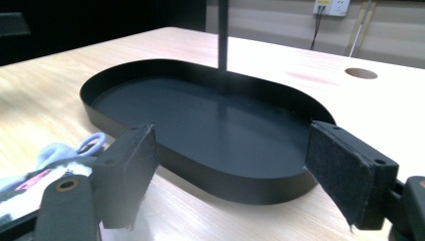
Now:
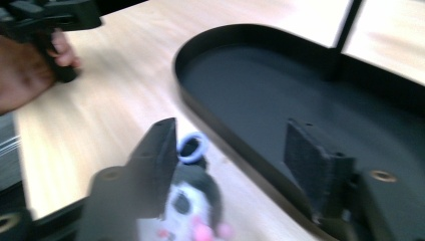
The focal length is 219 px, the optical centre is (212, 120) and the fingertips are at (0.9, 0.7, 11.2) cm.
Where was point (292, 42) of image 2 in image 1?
[189, 69]
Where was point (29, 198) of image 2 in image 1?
out of view
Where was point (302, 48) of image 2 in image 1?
[198, 73]
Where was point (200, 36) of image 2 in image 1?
[109, 71]
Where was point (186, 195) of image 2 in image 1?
[72, 171]
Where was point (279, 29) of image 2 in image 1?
[177, 60]
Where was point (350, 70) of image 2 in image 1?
[236, 84]
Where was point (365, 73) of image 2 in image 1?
[246, 84]
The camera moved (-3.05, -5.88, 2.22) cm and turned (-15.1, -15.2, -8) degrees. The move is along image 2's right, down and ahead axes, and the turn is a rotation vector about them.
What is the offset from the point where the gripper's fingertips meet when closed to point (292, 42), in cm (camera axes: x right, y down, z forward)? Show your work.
Match in image 1: (189, 69)
Lens distortion: small
With the camera's turn undone = (189, 69) rotated by (15.1, 15.2, 8) degrees = (261, 2)
Shift in y = 2 − 42 = -40 px
Pixels from centre = 2 − 120 = -118 px
Depth = (focal length × move down − pixels from centre × move ahead) / shift = (219 × (-5.88) − (-118) × 2.22) / (-40) = (-1287.72 − (-261.96)) / (-40) = -1025.76 / (-40) = 25.6 cm
Right of the camera = (x − centre x) × depth / focal length = (292 − 212) × 25.6 / 219 = 9.4 cm
Down from the camera = (y − centre y) × depth / focal length = (42 − 120) × 25.6 / 219 = -9.1 cm
From the fingertips = (right, down, depth) − fingertips = (9.4, -9.1, 25.6) − (0.9, 0.7, 11.2) = (8.5, -9.8, 14.4) cm
Between the fingers? no
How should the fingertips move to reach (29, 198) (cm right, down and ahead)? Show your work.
Match in image 1: out of view, so can't triangulate
Estimated depth ≈ 18.1 cm
Right of the camera ≈ -15.3 cm
Down from the camera ≈ 6.5 cm
From the fingertips = (right, down, depth) − fingertips = (-15.3, 6.5, 18.1) − (0.9, 0.7, 11.2) = (-16.2, 5.8, 6.9) cm
Between the fingers? no
